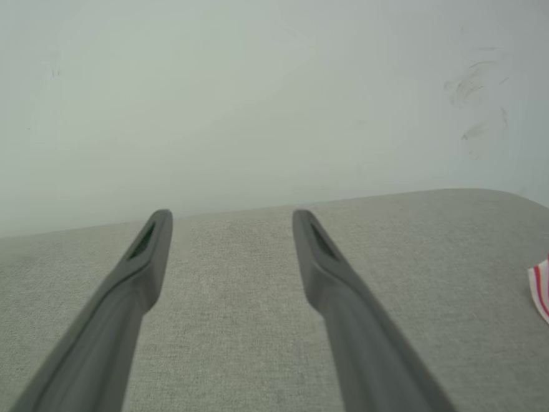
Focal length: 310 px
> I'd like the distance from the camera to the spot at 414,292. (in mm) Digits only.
284
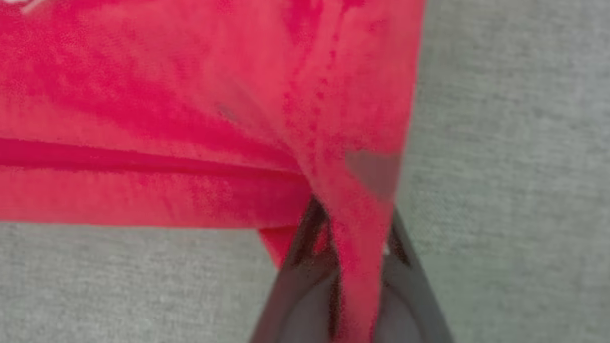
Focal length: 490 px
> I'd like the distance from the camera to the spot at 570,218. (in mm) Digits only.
127
